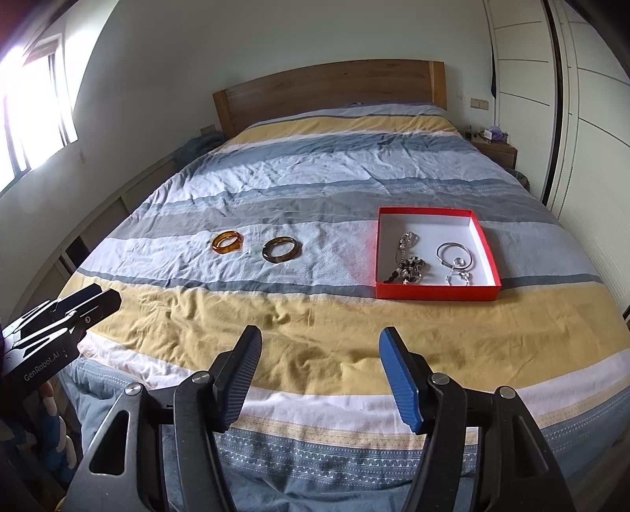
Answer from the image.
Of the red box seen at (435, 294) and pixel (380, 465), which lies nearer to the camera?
It's pixel (380, 465).
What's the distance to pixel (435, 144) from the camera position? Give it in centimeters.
Looks like 95.3 centimeters.
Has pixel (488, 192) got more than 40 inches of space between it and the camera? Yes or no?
no
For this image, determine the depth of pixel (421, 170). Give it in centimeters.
Pixel (421, 170) sits about 71.3 centimeters away.
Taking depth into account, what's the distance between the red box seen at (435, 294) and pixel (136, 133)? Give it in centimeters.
~213.7 centimeters
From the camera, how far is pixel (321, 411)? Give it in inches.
That's 9.6 inches.
